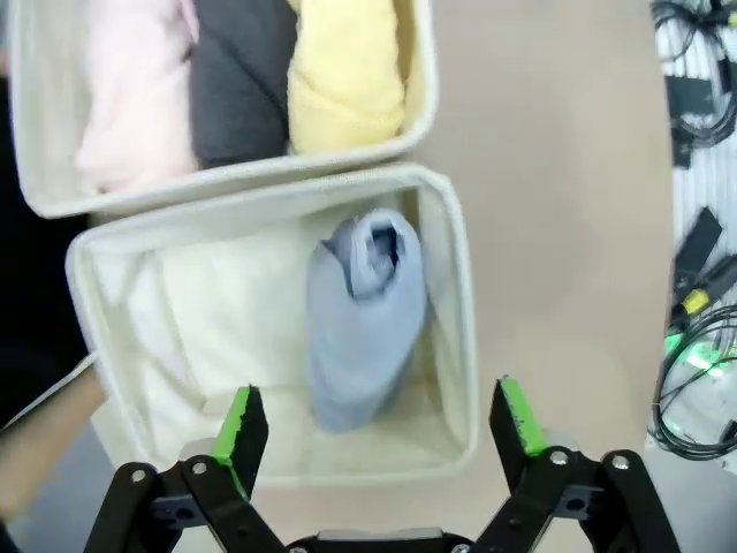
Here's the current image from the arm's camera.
> How far from the camera would you say point (450, 266) is? No need to be exact.
10 inches
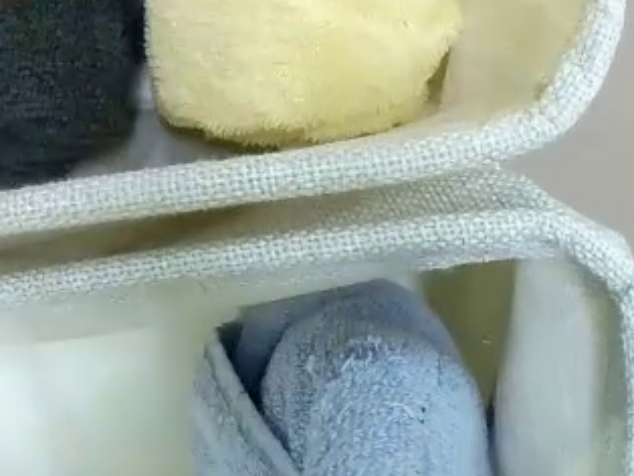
> How far from the camera would you say point (390, 426) is? No need to be exact.
5 inches
